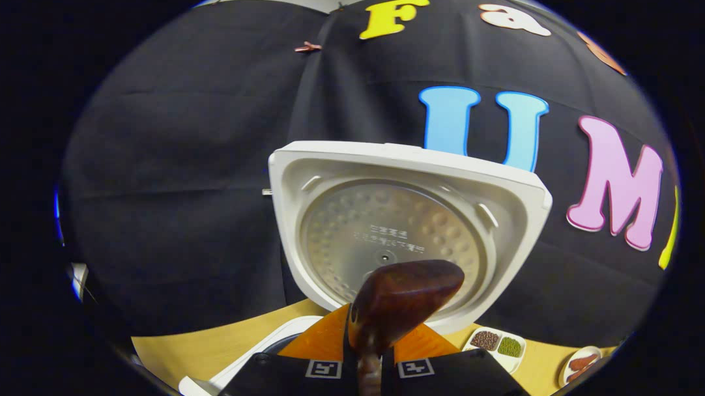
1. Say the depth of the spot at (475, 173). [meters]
0.125 m.
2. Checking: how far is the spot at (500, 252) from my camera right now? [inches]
Its depth is about 5.7 in.
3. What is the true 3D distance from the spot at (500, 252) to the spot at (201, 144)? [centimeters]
roughly 97.0 cm
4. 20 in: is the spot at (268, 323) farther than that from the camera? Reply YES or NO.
NO
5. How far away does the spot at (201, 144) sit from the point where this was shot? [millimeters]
It's roughly 670 mm from the lens.
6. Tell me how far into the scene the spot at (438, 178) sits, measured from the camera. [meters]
It's roughly 0.149 m from the lens.
